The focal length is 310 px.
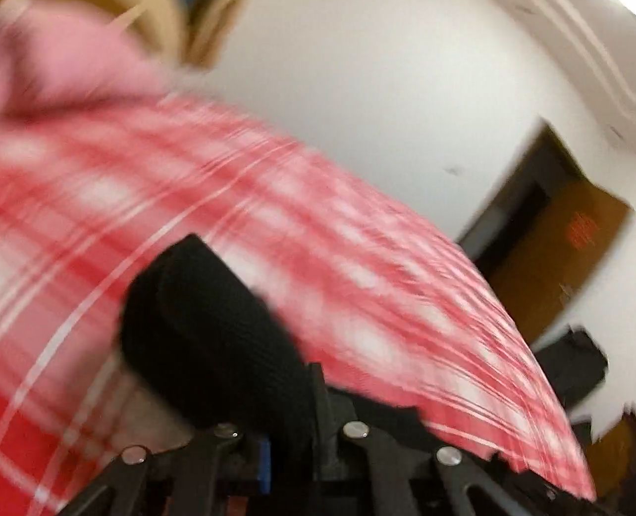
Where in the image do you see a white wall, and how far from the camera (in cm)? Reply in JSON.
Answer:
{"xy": [376, 82], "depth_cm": 190.2}

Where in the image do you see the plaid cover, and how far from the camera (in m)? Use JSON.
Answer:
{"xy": [54, 256], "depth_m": 0.160}

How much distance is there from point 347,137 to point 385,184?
0.474m

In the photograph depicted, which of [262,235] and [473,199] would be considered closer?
[262,235]

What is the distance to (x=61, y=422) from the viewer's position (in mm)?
90

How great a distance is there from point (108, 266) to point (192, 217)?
0.131 meters

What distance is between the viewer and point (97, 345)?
13.8 centimetres

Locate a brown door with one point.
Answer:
(564,256)

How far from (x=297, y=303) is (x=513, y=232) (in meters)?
4.452

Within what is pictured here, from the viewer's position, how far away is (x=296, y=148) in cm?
113.5

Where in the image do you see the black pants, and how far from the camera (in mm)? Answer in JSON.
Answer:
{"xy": [212, 335], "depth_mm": 83}

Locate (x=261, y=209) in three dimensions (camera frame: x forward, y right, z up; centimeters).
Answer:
(43.2, -8.0, 7.1)

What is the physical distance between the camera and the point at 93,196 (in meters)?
0.235

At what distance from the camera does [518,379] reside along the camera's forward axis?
0.529 m

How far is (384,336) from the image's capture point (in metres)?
0.347

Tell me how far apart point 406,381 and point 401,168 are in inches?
86.24

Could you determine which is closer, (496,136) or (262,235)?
(262,235)

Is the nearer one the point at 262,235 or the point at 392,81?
the point at 262,235

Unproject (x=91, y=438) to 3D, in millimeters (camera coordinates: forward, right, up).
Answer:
(95, -108, -83)

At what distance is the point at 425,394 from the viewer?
0.294 m

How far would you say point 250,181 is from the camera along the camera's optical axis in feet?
1.681
